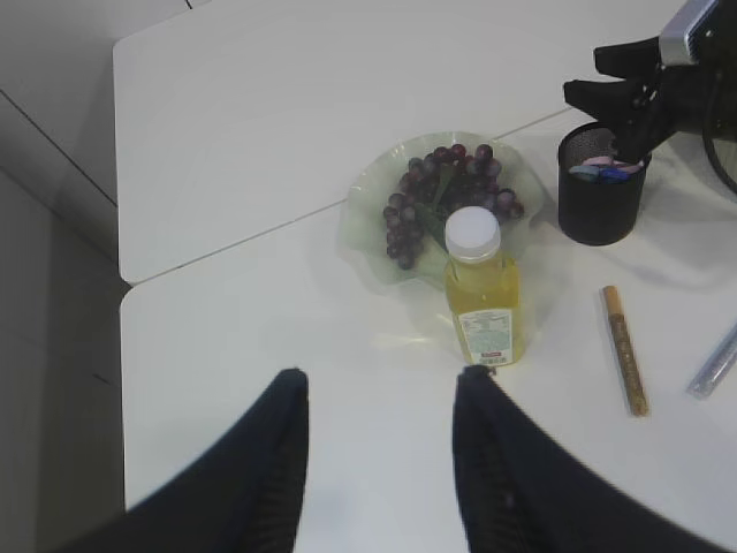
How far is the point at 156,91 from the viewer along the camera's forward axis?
0.968 metres

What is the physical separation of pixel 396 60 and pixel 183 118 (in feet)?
1.148

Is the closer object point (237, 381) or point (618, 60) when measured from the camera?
point (618, 60)

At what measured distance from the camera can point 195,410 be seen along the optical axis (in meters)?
0.622

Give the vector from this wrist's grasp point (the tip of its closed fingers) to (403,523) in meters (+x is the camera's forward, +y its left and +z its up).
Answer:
(0.388, -0.028, -0.205)

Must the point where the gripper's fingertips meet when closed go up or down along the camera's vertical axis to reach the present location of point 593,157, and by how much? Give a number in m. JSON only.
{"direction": "up", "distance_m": 0.126}

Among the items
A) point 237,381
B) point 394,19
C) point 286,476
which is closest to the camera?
point 286,476

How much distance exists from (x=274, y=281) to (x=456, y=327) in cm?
26.9

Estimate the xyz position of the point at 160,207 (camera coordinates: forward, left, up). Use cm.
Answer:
(81.1, 29.7, 7.1)

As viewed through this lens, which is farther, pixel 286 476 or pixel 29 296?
pixel 29 296

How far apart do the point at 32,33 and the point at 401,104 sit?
2.372ft

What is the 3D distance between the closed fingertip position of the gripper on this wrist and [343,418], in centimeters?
47.3

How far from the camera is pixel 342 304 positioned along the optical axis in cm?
64.8

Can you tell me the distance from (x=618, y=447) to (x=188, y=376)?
0.451m

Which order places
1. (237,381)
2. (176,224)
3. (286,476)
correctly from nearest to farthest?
(286,476) < (237,381) < (176,224)

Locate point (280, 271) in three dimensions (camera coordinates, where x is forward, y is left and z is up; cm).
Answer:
(69.6, 10.9, -1.6)

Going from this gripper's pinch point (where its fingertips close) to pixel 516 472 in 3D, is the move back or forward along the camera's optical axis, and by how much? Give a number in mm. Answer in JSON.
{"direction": "back", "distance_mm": 41}

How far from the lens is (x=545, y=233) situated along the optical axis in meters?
0.632

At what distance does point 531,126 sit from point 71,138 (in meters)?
0.993

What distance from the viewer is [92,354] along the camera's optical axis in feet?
4.174

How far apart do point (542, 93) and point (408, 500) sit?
527 millimetres

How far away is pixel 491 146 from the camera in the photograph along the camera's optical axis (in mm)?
650

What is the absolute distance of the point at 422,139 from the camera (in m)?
0.684

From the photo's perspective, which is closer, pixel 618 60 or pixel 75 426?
pixel 618 60

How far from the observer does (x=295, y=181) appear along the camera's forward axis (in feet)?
2.535

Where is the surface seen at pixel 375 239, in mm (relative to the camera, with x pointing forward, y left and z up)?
(655, -8, 22)

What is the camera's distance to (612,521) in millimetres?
67
